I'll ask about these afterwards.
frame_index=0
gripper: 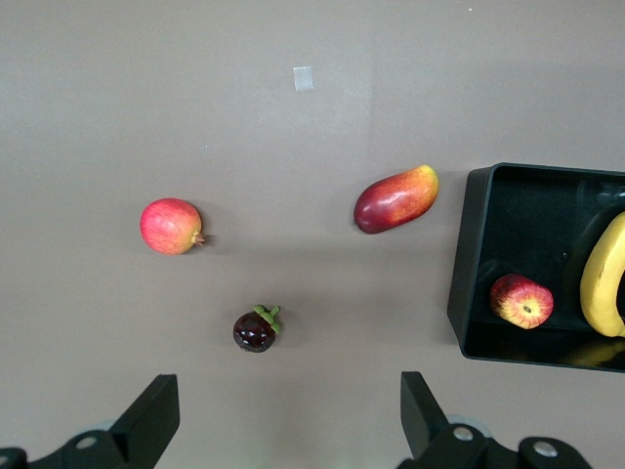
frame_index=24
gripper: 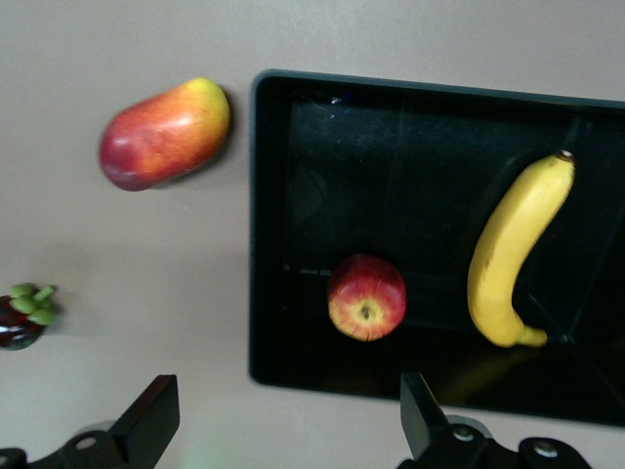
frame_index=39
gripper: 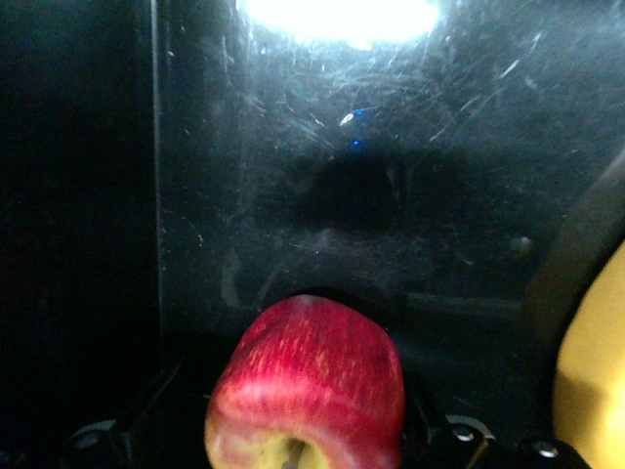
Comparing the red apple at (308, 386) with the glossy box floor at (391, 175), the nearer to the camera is the red apple.
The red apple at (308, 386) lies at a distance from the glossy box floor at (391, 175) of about 8.1cm.
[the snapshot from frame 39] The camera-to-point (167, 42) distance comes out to 13.6cm.
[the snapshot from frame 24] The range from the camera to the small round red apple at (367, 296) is 31.3cm.
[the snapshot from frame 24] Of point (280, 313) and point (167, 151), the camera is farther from point (280, 313).
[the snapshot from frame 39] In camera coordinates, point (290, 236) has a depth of 15.7cm.
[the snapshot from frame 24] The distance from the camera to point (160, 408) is 13.3cm.
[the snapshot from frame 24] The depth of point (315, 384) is 31.4cm.
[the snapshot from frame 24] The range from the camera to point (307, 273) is 37.8cm.
